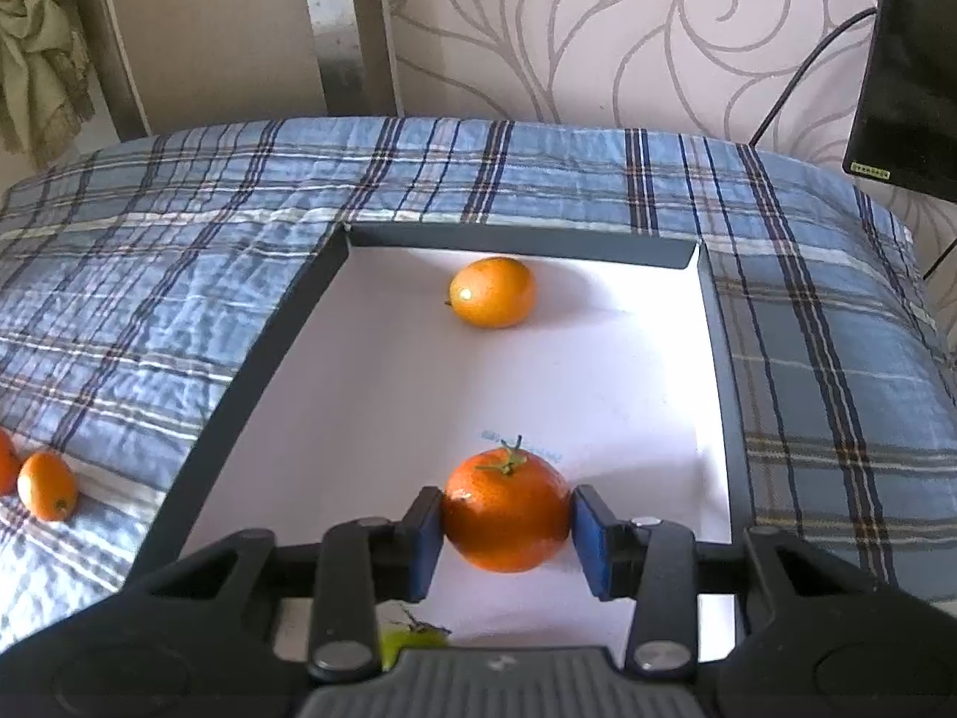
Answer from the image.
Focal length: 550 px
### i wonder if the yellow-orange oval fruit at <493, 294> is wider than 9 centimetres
no

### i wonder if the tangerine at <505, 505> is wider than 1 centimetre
yes

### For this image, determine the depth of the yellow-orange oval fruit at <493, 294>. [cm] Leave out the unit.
23.0

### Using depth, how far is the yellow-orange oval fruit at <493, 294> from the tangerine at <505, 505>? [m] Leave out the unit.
0.120

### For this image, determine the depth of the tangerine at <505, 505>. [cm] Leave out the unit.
12.9

